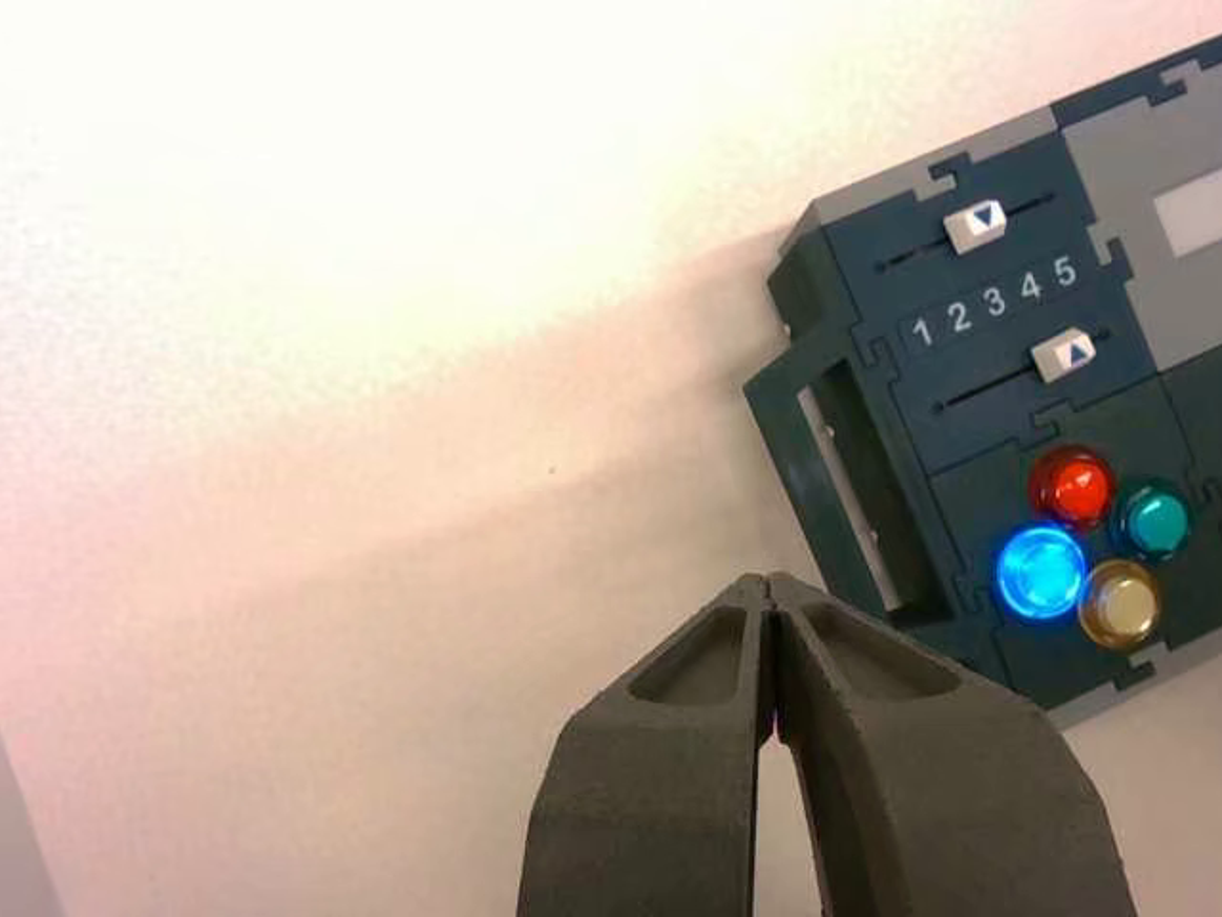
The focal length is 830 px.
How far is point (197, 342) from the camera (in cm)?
36.2
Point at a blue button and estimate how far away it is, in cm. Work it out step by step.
Position in the image: (1041, 570)
Edge pixels: (1026, 528), (1056, 620)
Apparent size = sqrt((1056 - 1026)^2 + (620 - 528)^2) = 97 px
Physical size ≈ 3.6 cm
Distance from the camera = focal length * physical size / apparent size = 830 * 3.6 / 97 = 30.8 cm
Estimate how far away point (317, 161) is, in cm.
36.6
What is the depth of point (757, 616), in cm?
11.8
